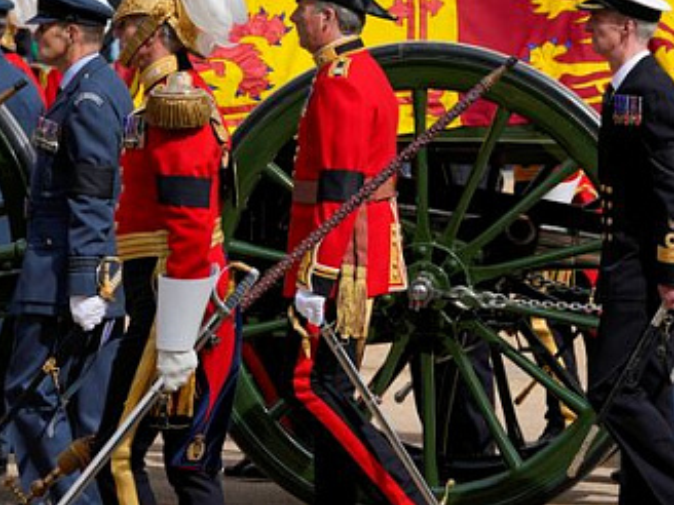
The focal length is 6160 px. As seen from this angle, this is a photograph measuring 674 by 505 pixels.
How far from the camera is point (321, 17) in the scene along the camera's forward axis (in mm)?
15737

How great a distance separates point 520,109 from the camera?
54.0ft

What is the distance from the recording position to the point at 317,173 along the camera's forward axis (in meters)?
15.5

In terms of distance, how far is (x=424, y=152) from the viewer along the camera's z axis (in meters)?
16.6

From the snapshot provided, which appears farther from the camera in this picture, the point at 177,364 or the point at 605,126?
the point at 605,126

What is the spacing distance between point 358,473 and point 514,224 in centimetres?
161

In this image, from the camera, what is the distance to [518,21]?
17.7 m

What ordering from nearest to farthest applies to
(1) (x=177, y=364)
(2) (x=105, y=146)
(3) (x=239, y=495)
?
(1) (x=177, y=364) < (2) (x=105, y=146) < (3) (x=239, y=495)

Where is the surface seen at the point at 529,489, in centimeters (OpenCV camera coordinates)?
(52, 64, 1660)

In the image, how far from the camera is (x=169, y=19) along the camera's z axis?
46.9 feet

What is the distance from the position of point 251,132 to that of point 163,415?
11.5ft

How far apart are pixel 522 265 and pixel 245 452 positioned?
0.97 m

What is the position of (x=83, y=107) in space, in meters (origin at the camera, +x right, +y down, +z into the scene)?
(-0.64, -0.36, 15.48)

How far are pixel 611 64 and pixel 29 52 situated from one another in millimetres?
12622

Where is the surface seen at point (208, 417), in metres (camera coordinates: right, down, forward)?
(-0.28, 0.36, 13.45)

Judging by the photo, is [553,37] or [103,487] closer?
[103,487]

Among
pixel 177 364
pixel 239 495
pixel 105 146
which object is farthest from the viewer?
pixel 239 495

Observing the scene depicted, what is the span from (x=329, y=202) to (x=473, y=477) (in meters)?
2.24

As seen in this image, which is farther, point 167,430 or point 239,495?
point 239,495

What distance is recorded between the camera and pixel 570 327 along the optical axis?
18522 millimetres

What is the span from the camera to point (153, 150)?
44.5 ft

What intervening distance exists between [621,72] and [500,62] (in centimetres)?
63

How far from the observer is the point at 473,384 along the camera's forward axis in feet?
55.0
